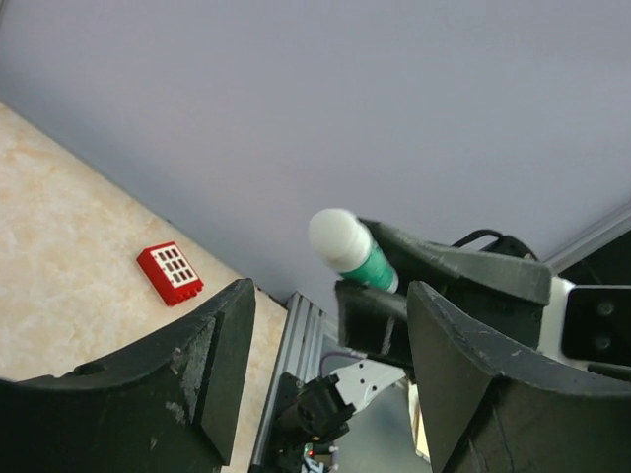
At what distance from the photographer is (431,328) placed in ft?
0.36

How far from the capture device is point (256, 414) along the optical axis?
0.69 metres

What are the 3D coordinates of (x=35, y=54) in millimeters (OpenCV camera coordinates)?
(-481, -313, 739)

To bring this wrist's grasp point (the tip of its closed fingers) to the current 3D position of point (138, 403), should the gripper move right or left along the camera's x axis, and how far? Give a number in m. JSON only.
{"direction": "left", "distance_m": 0.030}

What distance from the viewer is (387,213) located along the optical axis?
2.710 ft

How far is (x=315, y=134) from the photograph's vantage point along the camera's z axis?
75.9 centimetres

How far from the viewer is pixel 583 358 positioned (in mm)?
220

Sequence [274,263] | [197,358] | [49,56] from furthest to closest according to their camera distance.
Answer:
[274,263] > [49,56] > [197,358]

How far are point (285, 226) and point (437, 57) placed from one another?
0.42 meters

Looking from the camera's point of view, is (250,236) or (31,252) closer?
(31,252)

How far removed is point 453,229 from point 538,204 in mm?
161

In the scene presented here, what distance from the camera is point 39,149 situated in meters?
0.72

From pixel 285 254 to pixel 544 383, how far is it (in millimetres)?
844

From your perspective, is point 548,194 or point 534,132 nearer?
point 534,132

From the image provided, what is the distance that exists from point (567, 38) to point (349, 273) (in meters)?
0.69

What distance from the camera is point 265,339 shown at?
0.80 m

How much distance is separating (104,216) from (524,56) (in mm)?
730

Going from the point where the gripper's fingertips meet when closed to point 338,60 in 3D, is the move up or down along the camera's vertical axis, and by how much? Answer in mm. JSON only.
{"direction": "up", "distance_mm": 305}

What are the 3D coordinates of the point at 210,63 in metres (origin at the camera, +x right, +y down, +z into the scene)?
(-0.175, -0.289, 0.714)

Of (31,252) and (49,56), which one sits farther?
(49,56)

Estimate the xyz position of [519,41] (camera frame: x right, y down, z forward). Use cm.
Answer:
(31.4, -30.1, 64.4)

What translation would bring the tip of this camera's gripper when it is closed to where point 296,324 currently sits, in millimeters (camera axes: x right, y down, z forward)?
(-43, 163, 735)

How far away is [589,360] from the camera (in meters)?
0.22

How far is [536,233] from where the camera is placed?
81.5 cm

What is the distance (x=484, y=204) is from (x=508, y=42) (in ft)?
0.92

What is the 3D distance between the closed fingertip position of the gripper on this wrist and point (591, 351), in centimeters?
16.3

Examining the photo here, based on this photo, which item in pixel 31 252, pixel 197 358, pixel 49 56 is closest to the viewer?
pixel 197 358
